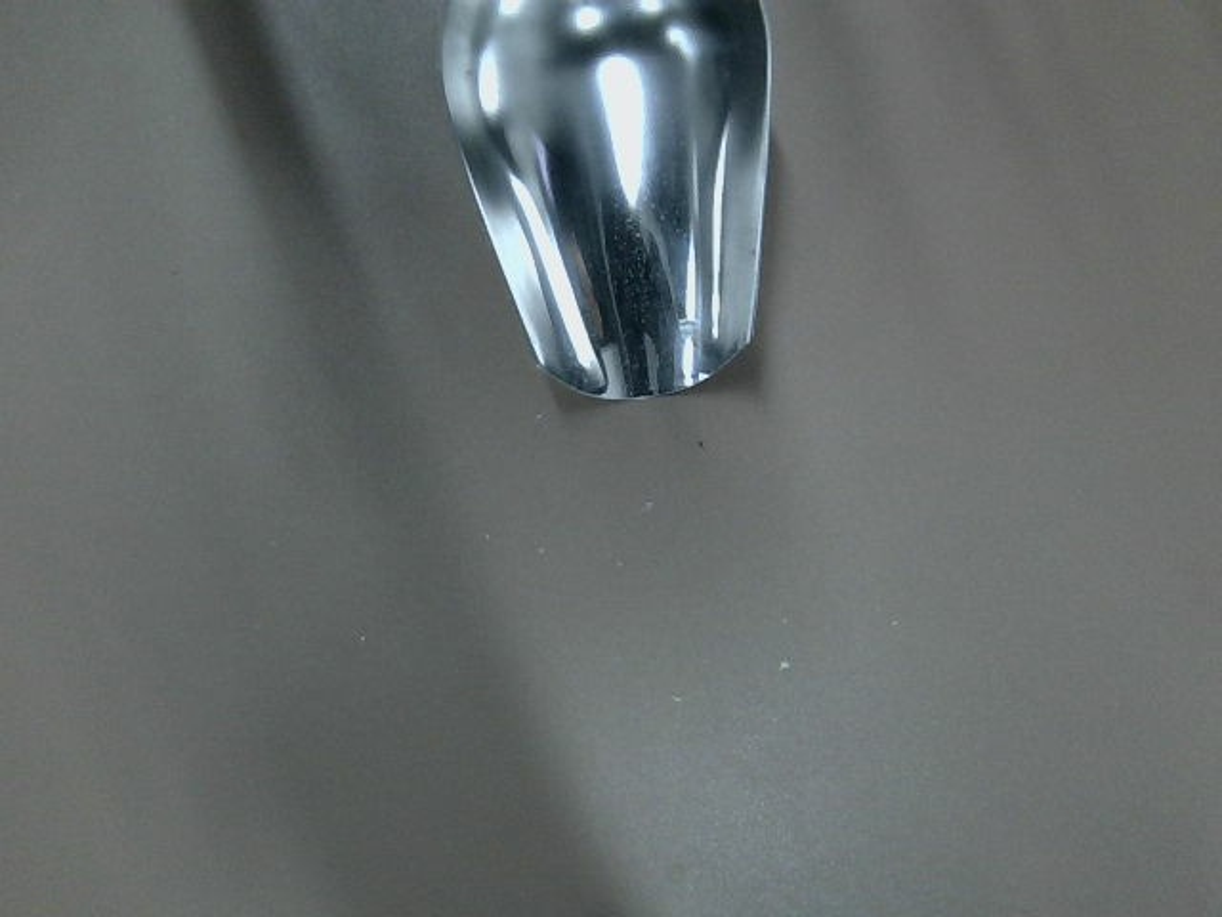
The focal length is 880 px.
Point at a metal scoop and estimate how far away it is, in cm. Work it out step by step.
Pixel: (611, 193)
Opposite edges: (476, 200), (764, 200)
Size in pixels = 764 - 476 = 288 px
Physical size ≈ 8.8 cm
Distance from the camera = focal length · physical size / size in pixels = 880 · 8.8 / 288 = 26.9 cm
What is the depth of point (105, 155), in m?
0.298
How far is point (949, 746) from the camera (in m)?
0.300
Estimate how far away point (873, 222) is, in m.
0.299
